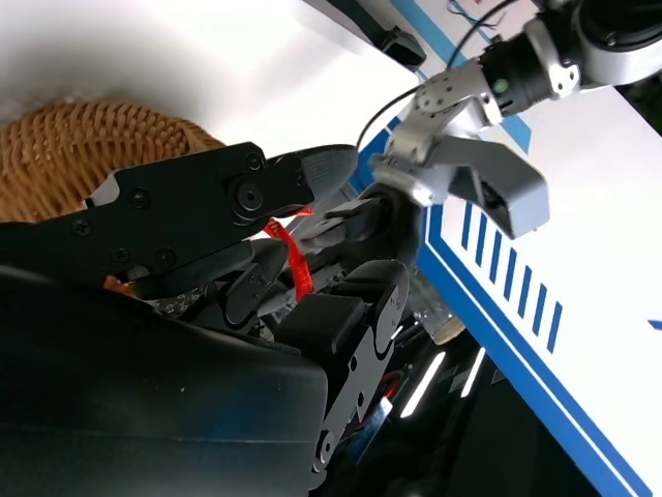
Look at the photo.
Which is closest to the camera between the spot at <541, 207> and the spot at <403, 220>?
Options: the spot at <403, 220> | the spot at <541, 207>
the spot at <541, 207>
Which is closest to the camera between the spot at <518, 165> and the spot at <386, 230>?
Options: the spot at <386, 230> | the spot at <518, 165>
the spot at <518, 165>
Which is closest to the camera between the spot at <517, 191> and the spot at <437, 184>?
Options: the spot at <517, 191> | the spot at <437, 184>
the spot at <517, 191>
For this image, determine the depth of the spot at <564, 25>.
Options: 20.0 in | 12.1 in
12.1 in
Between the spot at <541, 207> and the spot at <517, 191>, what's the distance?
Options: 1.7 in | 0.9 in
0.9 in
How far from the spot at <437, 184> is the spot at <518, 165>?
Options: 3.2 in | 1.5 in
3.2 in
